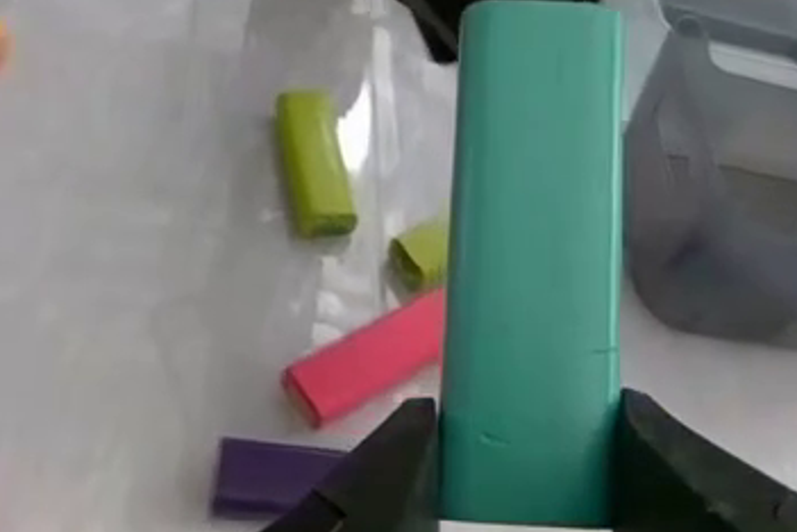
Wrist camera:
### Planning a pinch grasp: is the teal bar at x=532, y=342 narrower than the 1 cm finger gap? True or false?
false

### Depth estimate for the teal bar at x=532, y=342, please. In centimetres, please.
It's about 10 cm away.

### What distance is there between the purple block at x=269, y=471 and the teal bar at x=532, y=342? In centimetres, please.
roughly 17 cm

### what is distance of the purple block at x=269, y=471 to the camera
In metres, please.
About 0.25 m.

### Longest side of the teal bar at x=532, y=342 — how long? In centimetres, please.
Roughly 8 cm at its longest.

